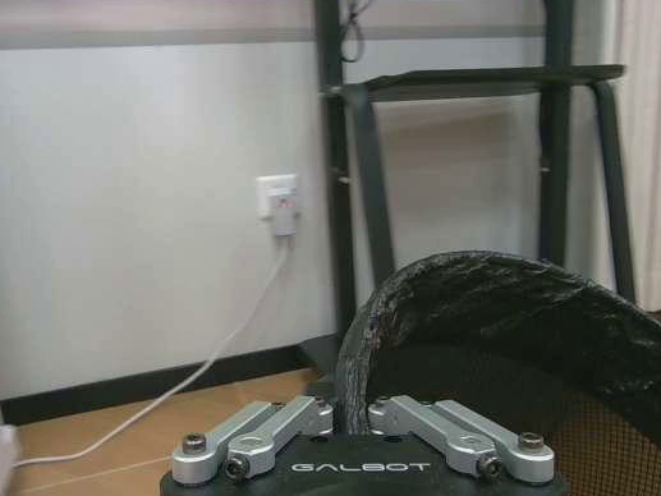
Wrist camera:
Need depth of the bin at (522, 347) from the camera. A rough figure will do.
29 cm
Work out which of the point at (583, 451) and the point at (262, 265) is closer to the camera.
the point at (583, 451)
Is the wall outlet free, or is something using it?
Something is plugged in
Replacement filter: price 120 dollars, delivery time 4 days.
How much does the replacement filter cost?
120 dollars
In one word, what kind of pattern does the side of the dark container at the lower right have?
Mesh
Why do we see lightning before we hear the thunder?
Light travels much faster than sound, so the flash reaches us first.
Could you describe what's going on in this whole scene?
A gripper with silver linkages is near the floor, beside a dark mesh container with a black plastic liner. Behind it are a pale wall with a white cable plugged into an outlet and a dark-framed stand with a shelf. The floor is a warm tan colour, and a dark baseboard runs along the wall.
